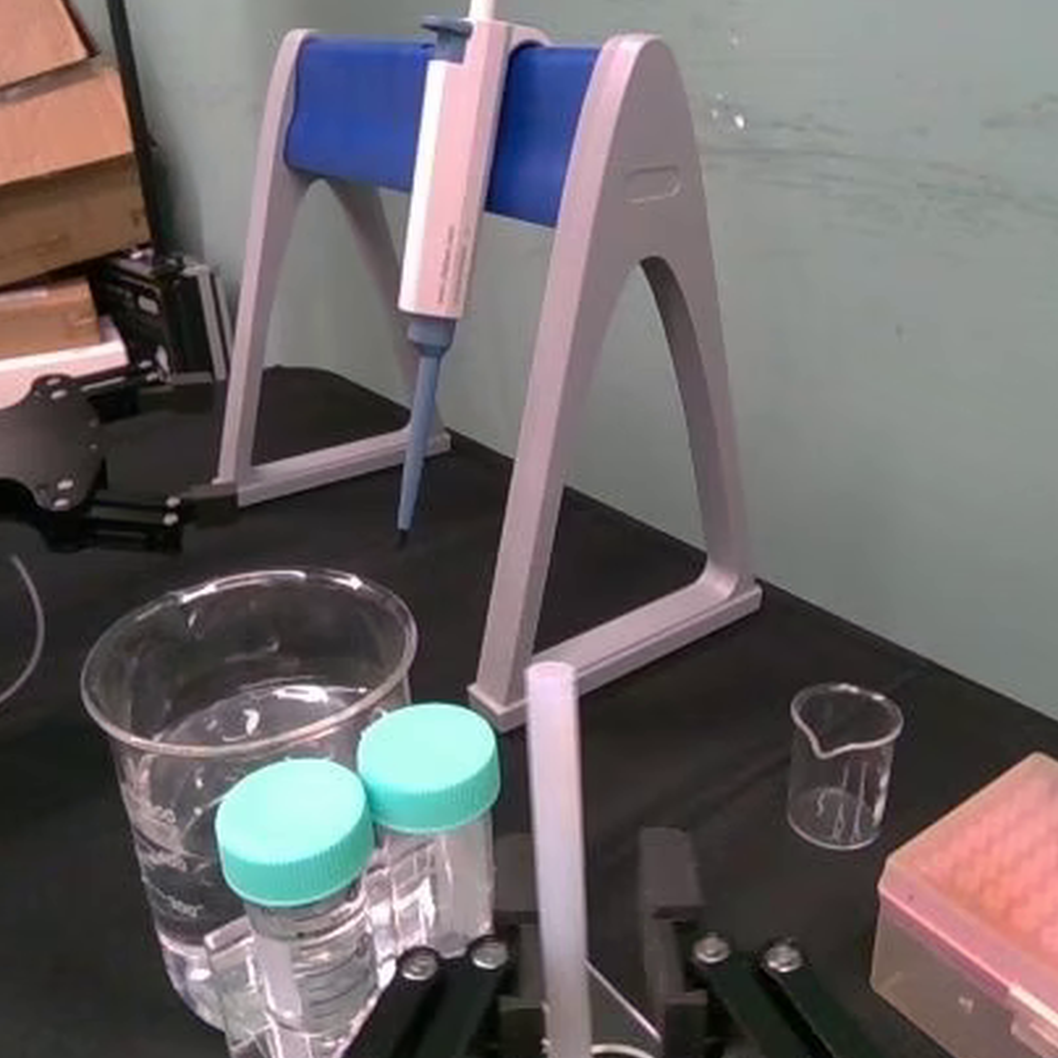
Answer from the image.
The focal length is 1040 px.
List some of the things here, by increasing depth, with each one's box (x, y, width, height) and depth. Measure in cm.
- vial with teal cap: [356, 704, 144, 252], 24.1 cm
- small glass beaker: [81, 568, 335, 459], 34.2 cm
- small glass beaker: [788, 684, 115, 167], 38.7 cm

